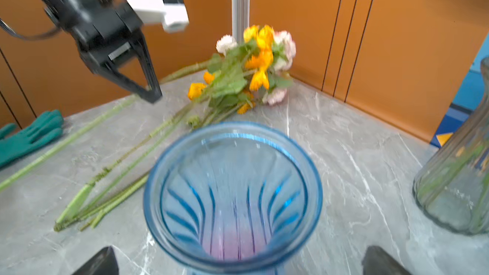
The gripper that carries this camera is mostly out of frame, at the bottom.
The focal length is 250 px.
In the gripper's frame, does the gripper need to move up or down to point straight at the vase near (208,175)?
down
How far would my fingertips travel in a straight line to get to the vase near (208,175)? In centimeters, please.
9.0 cm
